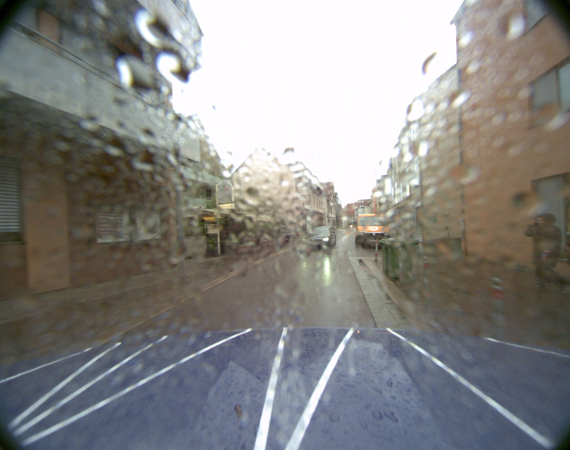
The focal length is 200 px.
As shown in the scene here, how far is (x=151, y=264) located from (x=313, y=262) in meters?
6.06

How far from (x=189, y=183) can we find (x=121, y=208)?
16.5 m

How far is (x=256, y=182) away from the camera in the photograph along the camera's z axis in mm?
24172

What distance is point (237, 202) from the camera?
18212 mm

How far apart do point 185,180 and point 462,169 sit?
20.7m

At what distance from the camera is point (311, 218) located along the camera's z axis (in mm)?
28860

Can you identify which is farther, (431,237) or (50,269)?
(431,237)

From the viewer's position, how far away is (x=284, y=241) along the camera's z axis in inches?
772

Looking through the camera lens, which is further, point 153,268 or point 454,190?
point 454,190

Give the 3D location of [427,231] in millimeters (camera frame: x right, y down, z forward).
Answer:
(9043, 254, 12828)

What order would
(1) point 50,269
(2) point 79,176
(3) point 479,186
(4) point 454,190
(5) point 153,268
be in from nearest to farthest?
(1) point 50,269, (2) point 79,176, (5) point 153,268, (3) point 479,186, (4) point 454,190

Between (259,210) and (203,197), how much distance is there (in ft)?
28.7

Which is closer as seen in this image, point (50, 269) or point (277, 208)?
point (50, 269)

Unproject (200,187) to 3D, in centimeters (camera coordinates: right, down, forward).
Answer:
(-990, -462, 2299)

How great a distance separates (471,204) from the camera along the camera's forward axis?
26.9 feet

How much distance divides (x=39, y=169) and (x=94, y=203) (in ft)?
3.72

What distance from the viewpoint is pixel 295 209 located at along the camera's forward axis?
2251 cm

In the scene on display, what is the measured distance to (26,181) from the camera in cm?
425

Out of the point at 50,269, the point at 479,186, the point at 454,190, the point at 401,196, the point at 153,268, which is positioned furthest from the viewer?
the point at 401,196

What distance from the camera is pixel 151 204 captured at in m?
6.77

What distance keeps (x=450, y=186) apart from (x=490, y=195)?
19.2 ft

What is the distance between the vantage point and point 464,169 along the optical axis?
8530mm

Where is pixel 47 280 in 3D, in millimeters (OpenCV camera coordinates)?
(-5351, 1203, 4490)
